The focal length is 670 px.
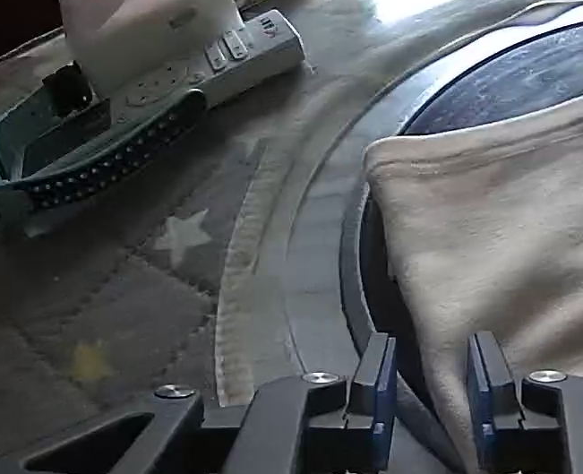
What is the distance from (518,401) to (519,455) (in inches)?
0.44

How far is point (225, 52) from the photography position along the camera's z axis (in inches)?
12.35

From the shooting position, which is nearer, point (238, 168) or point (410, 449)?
point (410, 449)

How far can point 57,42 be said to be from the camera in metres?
0.471

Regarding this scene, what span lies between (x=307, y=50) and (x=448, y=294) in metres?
0.180

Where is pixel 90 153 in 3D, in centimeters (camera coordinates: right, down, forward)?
(-9.1, -3.5, 28.7)

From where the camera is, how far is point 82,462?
8.4cm

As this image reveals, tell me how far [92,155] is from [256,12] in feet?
0.493

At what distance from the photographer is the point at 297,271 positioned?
220 mm

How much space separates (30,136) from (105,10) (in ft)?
0.247

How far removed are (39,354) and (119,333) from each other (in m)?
0.037

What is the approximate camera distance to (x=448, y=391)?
0.534 ft

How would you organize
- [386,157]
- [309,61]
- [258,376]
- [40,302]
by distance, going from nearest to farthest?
[258,376] → [386,157] → [40,302] → [309,61]

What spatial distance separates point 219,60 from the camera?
0.307m

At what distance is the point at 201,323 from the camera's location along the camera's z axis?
0.217m

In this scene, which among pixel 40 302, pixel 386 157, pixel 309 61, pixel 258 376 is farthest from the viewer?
pixel 309 61

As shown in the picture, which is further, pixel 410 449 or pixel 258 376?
pixel 258 376

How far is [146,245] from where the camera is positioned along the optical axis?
0.839 feet

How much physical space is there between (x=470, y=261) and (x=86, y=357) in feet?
0.441

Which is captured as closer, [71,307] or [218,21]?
[71,307]

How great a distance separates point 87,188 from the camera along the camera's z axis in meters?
0.285

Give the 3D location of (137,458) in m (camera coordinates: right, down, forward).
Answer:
(-0.020, 0.028, 0.081)

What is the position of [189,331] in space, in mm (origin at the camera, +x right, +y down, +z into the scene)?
(-34, 31, 216)
